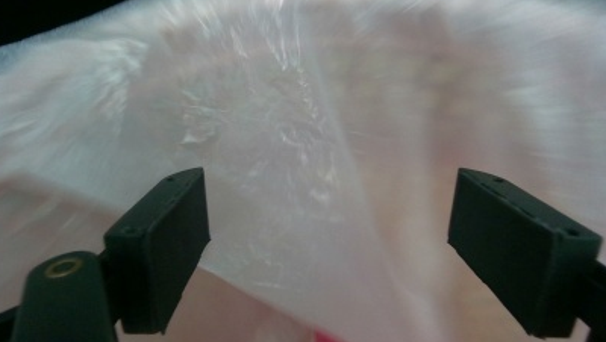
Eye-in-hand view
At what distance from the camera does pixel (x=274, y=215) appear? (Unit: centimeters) It's roughly 32.2 centimeters from the lens.
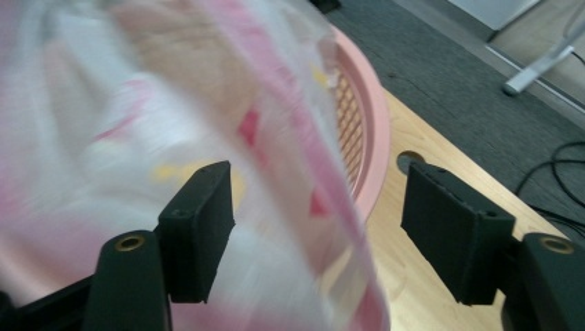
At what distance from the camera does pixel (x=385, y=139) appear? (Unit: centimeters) It's roughly 20.6 centimeters from the lens.
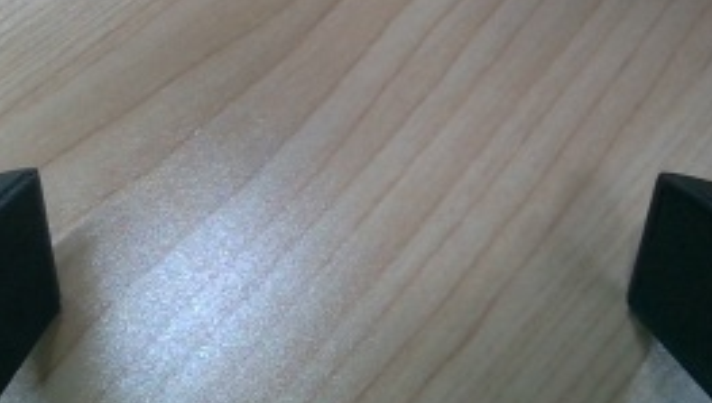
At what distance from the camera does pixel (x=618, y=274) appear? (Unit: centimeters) It's roughly 10.6 centimeters from the lens.
